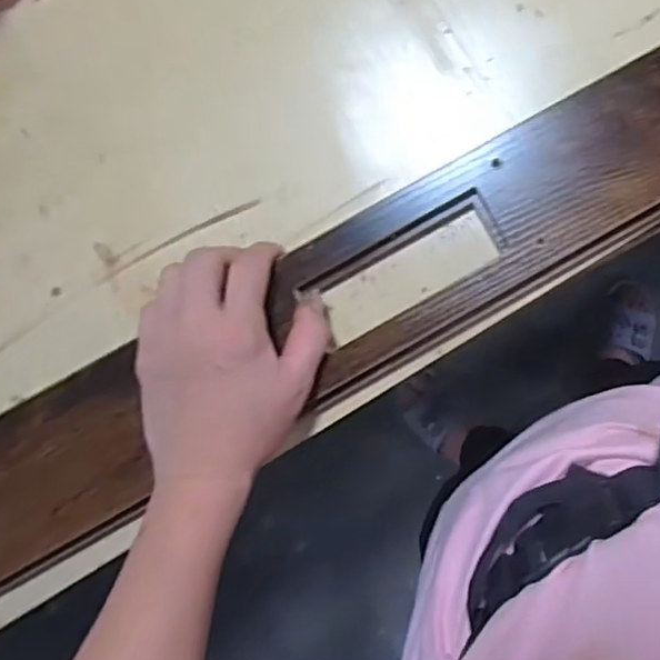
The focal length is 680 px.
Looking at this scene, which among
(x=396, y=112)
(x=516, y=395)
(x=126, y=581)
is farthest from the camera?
(x=516, y=395)

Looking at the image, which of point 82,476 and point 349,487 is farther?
point 349,487

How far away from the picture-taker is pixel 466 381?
48.10 inches

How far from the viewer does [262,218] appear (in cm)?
45.7

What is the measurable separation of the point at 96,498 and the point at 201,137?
22.7 cm

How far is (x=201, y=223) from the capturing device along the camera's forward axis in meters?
0.466

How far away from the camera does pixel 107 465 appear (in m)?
0.452

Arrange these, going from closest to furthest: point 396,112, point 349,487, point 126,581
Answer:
point 126,581
point 396,112
point 349,487

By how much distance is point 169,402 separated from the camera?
0.409m

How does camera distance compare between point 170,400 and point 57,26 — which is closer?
point 170,400

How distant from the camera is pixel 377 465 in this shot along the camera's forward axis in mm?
1318

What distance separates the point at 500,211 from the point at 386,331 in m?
0.101

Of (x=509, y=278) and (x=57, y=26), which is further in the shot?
(x=57, y=26)

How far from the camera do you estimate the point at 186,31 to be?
457 mm

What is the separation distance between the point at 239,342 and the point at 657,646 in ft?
0.847

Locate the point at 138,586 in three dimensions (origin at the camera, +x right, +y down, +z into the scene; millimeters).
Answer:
(-85, 120, 380)

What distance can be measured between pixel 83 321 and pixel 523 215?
0.284 metres

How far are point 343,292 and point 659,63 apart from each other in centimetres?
24.8

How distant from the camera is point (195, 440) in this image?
0.395 metres

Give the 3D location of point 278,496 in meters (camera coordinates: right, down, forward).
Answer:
(-0.075, 0.296, 1.358)

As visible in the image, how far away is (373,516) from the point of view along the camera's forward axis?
1.324 m

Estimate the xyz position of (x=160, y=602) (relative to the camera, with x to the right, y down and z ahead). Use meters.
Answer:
(-0.073, 0.126, 0.372)

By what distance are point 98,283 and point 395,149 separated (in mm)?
205
